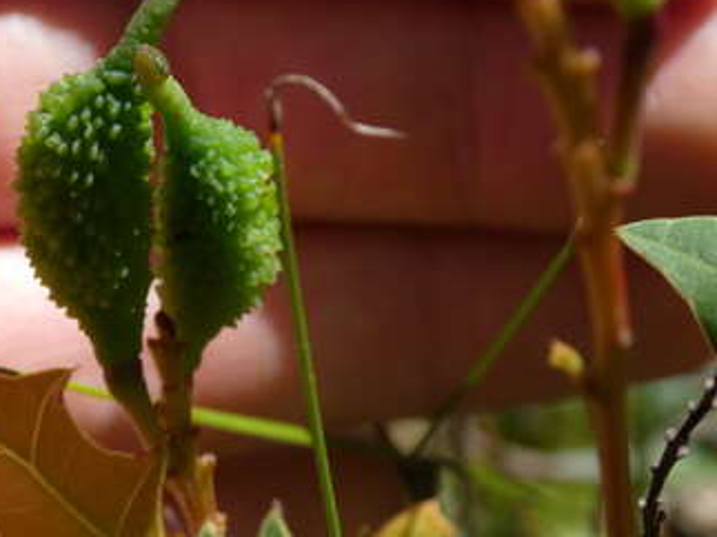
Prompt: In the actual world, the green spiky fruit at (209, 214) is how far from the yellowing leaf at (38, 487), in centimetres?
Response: Around 2.2 cm

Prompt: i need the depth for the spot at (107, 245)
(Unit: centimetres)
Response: Around 11.8 cm

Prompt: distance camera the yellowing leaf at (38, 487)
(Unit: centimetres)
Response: Around 12.6 cm

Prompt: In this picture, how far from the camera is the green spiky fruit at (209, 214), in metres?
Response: Around 0.119 m

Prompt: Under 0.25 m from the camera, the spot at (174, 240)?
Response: Yes

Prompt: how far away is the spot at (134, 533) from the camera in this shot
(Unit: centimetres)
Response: Around 12.3 cm

